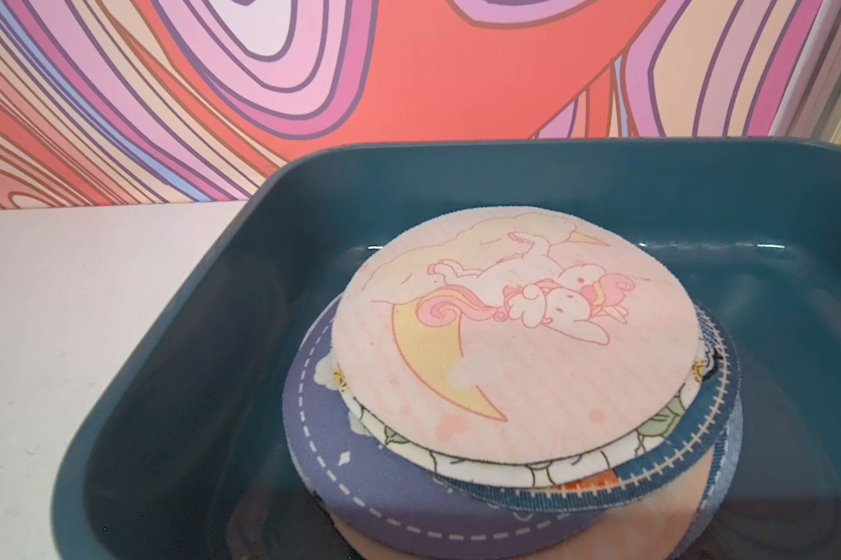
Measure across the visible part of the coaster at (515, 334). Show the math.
True span ≈ 16.7 cm
Edges: (339, 309), (691, 363)
Span in pixels = √((691 - 339)² + (363 - 309)²) = 356 px
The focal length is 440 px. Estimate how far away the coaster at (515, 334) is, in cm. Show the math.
Distance = focal length × true span / span in pixels = 440 × 16.7 / 356 = 20.6 cm
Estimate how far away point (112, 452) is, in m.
0.13
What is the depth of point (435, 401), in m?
0.18
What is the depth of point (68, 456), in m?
0.13
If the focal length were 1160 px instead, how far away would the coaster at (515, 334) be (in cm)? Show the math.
Distance = focal length × true span / span in pixels = 1160 × 16.7 / 356 = 54.4 cm
